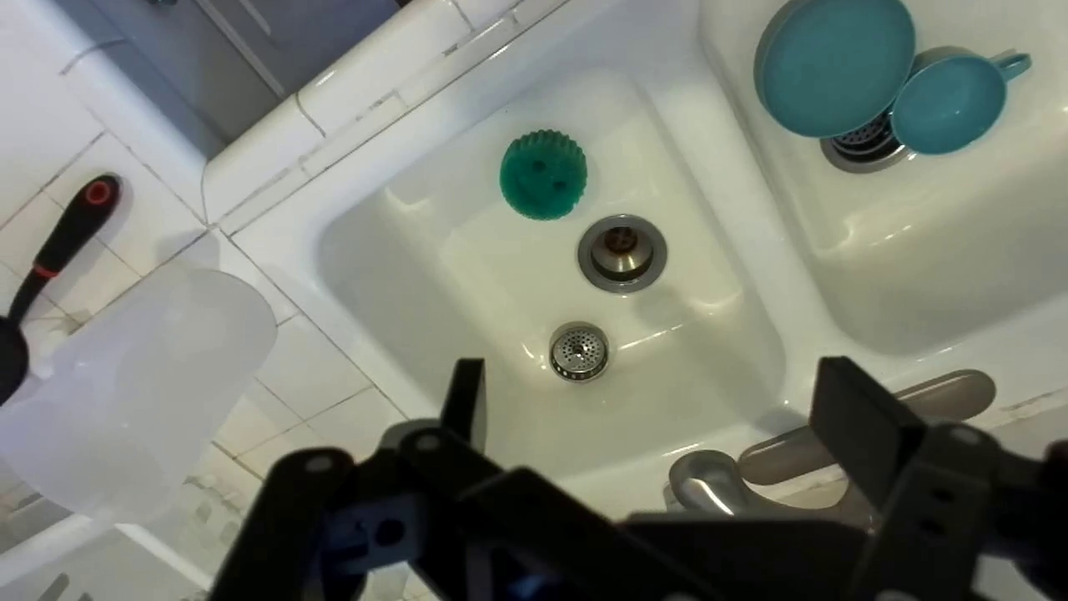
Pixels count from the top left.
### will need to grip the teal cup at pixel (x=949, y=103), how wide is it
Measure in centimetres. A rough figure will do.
10 centimetres

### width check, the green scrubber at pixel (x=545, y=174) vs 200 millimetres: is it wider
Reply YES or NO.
NO

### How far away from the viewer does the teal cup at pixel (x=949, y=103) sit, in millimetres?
619 millimetres

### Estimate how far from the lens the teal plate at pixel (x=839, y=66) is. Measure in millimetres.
610 millimetres

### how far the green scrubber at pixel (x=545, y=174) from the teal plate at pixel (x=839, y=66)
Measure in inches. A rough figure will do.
12 inches

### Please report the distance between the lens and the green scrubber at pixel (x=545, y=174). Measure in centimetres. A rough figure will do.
69 centimetres

